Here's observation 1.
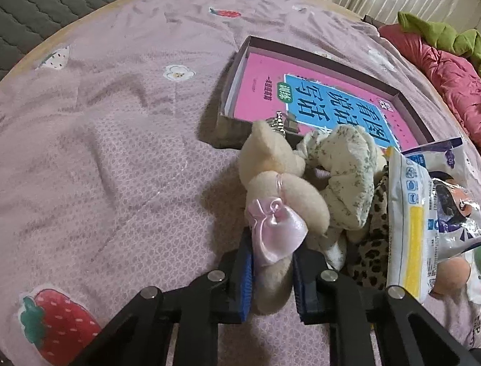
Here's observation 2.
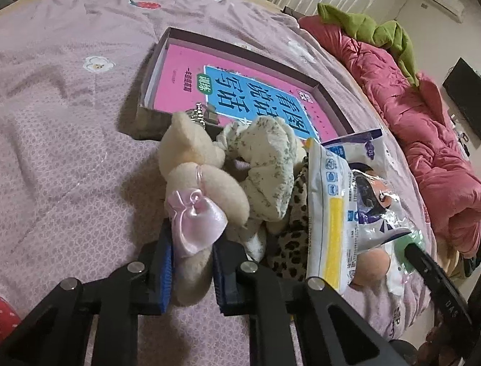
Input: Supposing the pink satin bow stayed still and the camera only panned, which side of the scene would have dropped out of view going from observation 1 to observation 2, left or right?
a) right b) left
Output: b
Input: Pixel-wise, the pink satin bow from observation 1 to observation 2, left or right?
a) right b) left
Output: b
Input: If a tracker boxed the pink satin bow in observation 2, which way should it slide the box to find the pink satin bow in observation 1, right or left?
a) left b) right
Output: b
